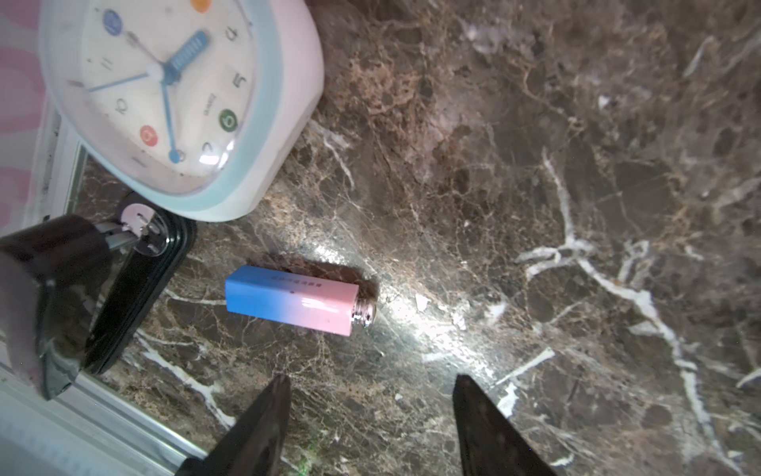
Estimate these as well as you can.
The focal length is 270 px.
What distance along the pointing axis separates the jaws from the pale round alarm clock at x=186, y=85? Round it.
2in.
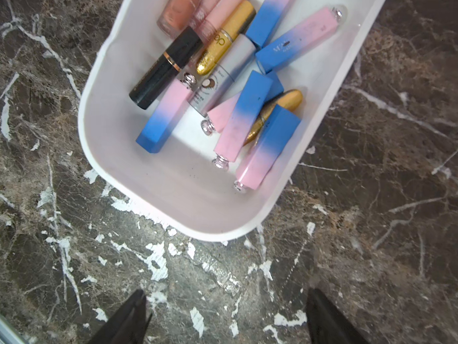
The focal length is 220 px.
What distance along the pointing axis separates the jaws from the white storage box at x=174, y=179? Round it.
5in.
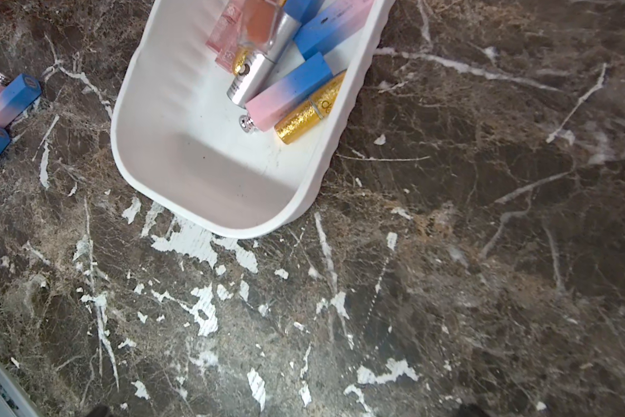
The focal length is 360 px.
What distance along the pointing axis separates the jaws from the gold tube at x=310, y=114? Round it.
8in.
